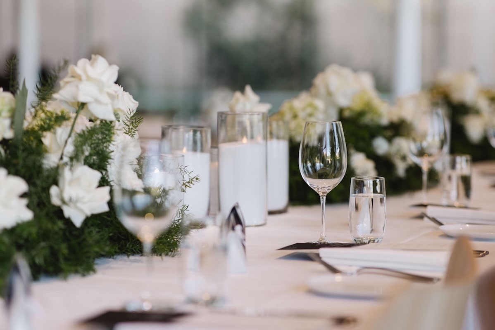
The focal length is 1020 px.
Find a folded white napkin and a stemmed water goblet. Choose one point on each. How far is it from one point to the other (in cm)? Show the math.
Folded white napkin: pixel (387, 258), depth ≈ 155.0 cm
Stemmed water goblet: pixel (149, 200), depth ≈ 143.5 cm
Difference across the image ≈ 36.2 cm
Depth difference = 155.0 − 143.5 = 11.5 cm
Straight-line distance = √(difference across the image² + depth difference²) = √(36.2² + 11.5²) = 38.0 cm
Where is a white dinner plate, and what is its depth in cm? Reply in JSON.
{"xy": [355, 286], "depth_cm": 143.0}
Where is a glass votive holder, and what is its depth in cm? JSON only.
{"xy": [242, 165], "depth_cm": 202.0}
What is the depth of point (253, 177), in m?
2.04
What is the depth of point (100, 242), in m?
1.56
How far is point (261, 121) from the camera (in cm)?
207.6
